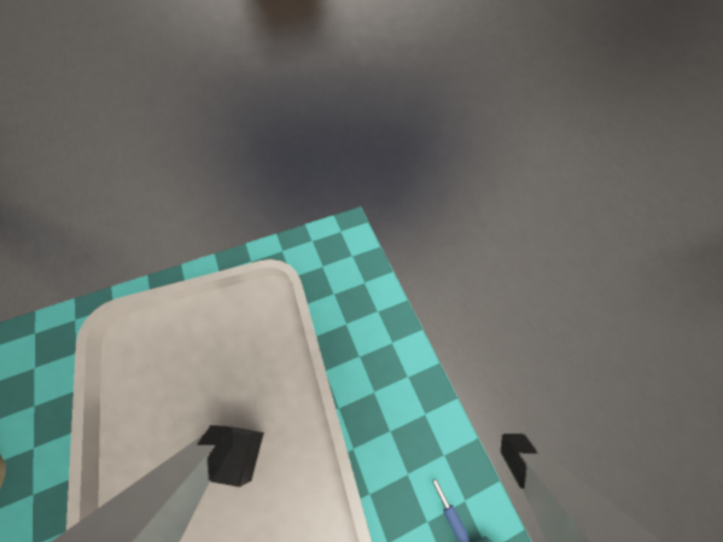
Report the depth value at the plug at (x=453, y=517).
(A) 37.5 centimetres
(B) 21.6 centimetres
(B) 21.6 centimetres
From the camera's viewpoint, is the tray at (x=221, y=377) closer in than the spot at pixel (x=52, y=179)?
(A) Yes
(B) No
(A) Yes
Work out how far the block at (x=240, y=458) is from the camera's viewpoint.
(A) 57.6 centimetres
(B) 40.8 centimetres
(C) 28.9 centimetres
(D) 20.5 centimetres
(D) 20.5 centimetres
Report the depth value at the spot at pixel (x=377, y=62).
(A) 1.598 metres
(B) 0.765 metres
(A) 1.598 metres
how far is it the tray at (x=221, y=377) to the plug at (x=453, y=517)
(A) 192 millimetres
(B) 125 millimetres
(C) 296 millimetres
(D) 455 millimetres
(A) 192 millimetres
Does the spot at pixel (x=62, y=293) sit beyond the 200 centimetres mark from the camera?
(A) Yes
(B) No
(B) No
